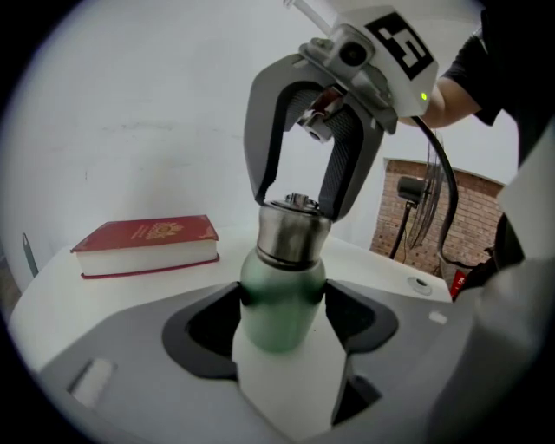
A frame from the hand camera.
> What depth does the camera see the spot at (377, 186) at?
118.6 cm
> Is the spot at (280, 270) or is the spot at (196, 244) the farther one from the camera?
the spot at (196, 244)
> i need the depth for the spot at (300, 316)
9.5 cm
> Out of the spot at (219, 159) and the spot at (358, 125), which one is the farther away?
the spot at (219, 159)
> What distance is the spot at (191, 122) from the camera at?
26.8 cm
